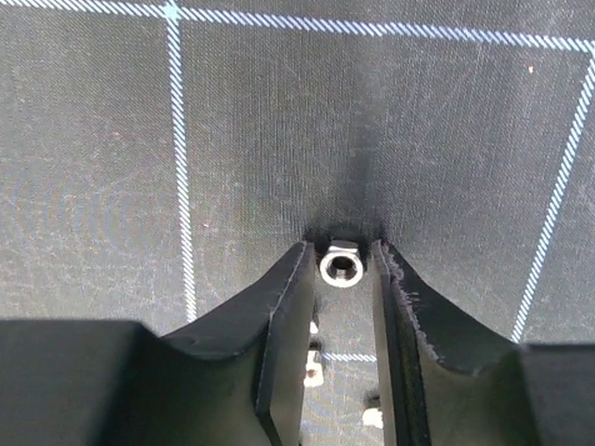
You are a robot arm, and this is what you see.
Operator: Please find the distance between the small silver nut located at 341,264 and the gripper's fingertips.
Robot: 0.004 m
